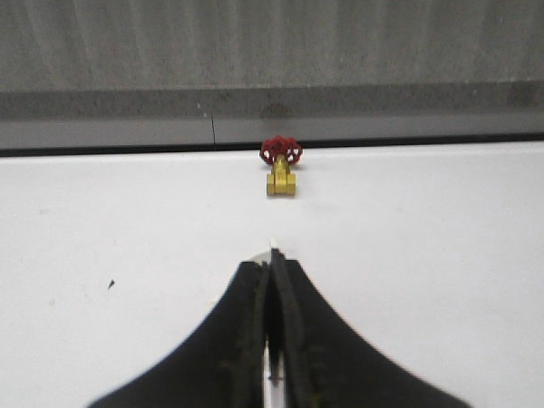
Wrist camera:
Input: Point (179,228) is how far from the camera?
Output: Approx. 47.5 centimeters
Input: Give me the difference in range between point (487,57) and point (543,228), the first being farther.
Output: Approx. 9.4 centimeters
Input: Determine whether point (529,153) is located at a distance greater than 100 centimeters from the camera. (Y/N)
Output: N
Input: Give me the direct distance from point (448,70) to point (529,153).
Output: Approx. 15.0 centimeters
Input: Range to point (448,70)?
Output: Approx. 56.7 centimeters
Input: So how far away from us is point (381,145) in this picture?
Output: Approx. 60.6 centimeters
